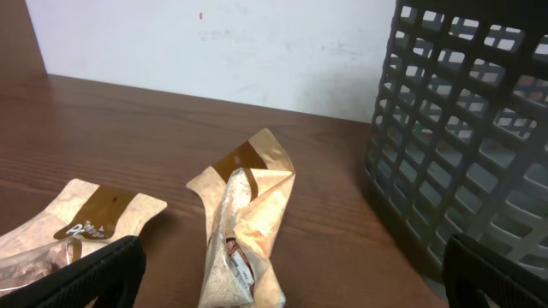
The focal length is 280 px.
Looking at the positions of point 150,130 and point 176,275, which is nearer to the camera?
point 176,275

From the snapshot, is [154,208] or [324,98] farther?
[324,98]

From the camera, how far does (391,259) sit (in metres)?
0.31

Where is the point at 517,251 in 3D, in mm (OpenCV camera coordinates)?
(174, 70, 199)

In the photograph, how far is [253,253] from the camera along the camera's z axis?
228 mm

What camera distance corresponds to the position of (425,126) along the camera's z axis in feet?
0.87

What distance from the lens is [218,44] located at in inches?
21.83

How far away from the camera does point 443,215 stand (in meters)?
0.25

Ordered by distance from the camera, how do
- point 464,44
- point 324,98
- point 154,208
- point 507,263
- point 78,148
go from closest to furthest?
point 507,263
point 464,44
point 154,208
point 78,148
point 324,98

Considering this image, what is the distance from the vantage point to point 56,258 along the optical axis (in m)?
0.22

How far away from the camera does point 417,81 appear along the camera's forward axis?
26.8 cm

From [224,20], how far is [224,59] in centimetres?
7.4

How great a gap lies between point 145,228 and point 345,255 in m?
0.22

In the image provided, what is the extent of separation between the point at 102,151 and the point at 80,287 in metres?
0.40

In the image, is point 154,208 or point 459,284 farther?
point 154,208

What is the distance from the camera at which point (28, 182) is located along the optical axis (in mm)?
332

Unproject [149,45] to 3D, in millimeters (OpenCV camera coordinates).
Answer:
(-261, -223, 568)

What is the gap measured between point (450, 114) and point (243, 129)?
1.159 ft

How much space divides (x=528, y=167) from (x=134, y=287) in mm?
226

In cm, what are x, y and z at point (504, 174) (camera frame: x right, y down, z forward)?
(15.7, 1.4, 18.9)

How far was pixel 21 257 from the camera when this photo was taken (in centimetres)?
22.3

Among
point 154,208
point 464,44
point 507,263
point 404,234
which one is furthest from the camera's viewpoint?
point 404,234

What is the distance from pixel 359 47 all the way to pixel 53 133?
54.5 cm
